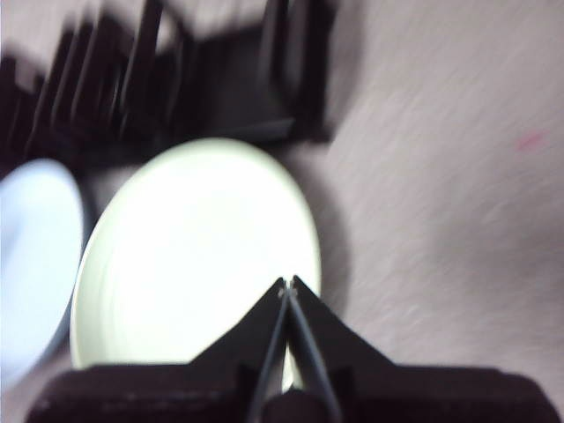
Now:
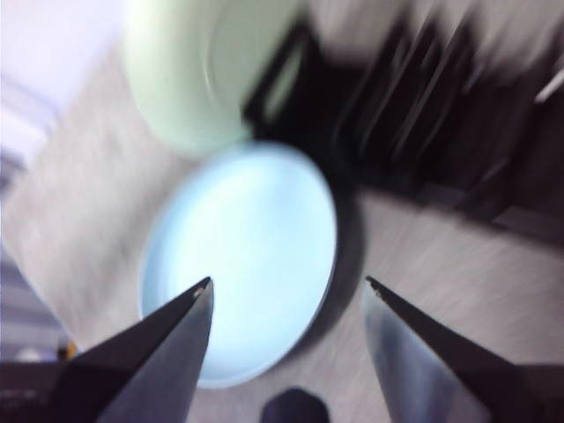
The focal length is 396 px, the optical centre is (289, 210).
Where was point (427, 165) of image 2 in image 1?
[135, 130]
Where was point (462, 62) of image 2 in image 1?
[126, 46]
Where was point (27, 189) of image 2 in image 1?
out of view
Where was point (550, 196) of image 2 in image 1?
[218, 121]
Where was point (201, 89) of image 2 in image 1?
out of view
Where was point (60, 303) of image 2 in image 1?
out of view
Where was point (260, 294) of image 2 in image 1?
[51, 294]
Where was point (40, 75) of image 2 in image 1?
out of view
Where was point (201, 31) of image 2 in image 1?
out of view
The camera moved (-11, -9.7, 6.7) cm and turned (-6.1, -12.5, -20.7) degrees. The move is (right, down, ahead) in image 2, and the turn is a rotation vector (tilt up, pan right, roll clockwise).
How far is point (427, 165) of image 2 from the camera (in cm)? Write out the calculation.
In image 1: (135, 130)
Lens distortion: small
Without the rotation = (135, 130) rotated by (6.1, 12.5, 20.7) degrees = (267, 57)
Shift in x = 267 - 427 = -160 px
Pixels from centre = 267 - 289 = -22 px
Depth = (focal length × move right - pixels from centre × move ahead) / shift = (396 × (-11) - (-22) × 6.7) / (-160) = (-4356 - (-147.4)) / (-160) = -4208.6 / (-160) = 26.3 cm
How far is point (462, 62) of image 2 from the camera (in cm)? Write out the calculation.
In image 1: (126, 46)
Lens distortion: small
Without the rotation = (126, 46) rotated by (6.1, 12.5, 20.7) degrees = (287, -29)
Shift in x = 287 - 462 = -175 px
Pixels from centre = 287 - 289 = -2 px
Depth = (focal length × move right - pixels from centre × move ahead) / shift = (396 × (-11) - (-2) × 6.7) / (-175) = (-4356 - (-13.4)) / (-175) = -4342.6 / (-175) = 24.8 cm
